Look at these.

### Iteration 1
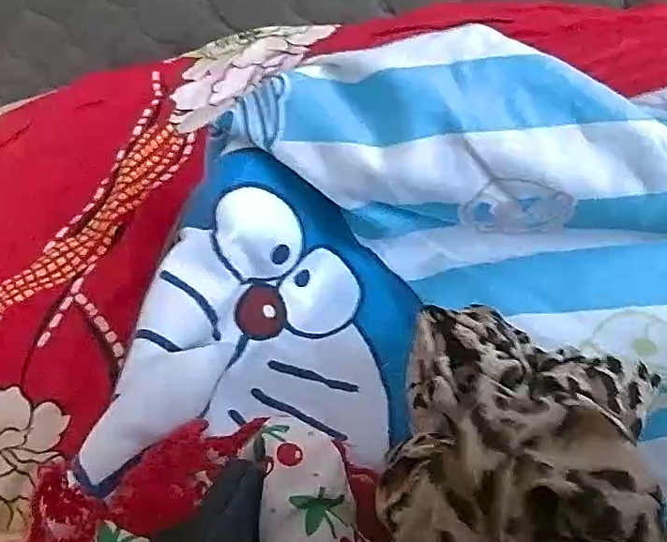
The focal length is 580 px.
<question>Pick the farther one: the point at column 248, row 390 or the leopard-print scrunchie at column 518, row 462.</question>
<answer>point at column 248, row 390</answer>

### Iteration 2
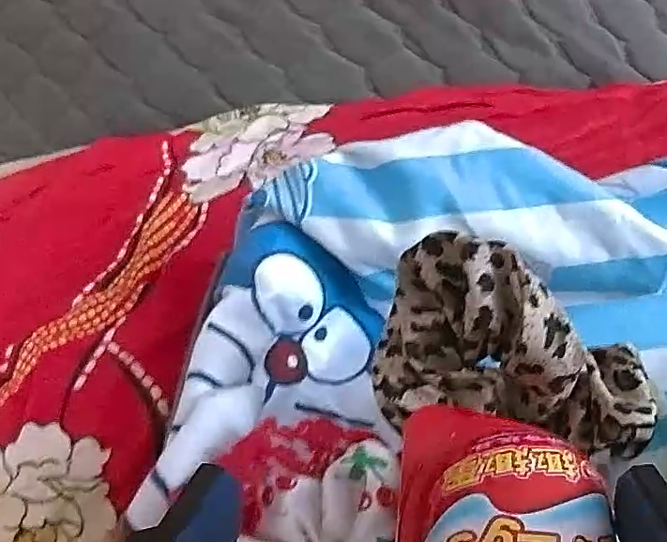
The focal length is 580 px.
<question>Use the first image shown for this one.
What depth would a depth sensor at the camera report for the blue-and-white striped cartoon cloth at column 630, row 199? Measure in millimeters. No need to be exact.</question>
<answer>158</answer>

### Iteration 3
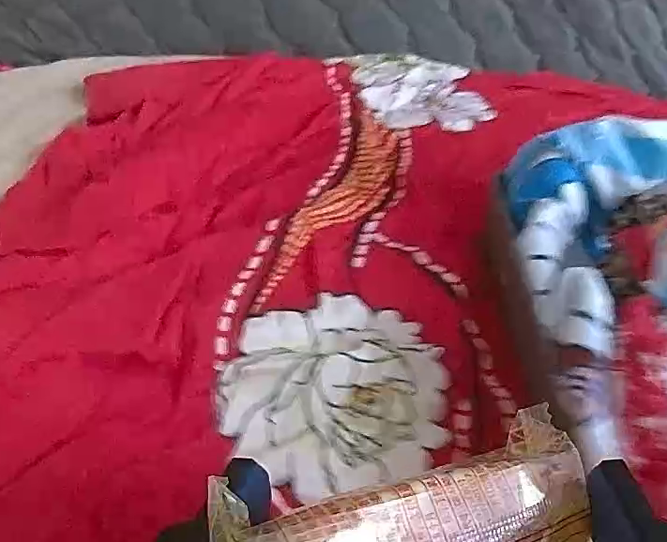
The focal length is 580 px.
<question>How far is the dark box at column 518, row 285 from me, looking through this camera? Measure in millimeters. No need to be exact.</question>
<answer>227</answer>
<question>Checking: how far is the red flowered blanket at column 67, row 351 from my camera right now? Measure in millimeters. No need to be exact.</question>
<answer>198</answer>
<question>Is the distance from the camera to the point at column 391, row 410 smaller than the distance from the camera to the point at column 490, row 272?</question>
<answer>yep</answer>
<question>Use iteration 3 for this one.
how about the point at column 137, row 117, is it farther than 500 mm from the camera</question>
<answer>nope</answer>
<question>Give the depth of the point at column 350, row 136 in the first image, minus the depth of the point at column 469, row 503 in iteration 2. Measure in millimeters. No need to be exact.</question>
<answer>58</answer>
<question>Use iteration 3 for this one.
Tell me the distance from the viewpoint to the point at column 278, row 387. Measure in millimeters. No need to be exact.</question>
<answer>200</answer>
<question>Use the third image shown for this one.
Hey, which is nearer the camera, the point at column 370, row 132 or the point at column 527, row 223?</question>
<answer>point at column 527, row 223</answer>
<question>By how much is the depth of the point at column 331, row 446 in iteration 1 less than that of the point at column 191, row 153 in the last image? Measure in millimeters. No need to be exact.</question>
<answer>198</answer>
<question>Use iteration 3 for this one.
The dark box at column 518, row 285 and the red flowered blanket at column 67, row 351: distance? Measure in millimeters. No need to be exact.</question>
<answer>178</answer>
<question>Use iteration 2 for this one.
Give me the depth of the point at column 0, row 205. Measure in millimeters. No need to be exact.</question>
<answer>349</answer>
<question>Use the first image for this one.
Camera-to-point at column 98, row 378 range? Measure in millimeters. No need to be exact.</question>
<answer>186</answer>
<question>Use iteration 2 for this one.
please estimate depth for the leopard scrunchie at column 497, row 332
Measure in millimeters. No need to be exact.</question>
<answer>130</answer>
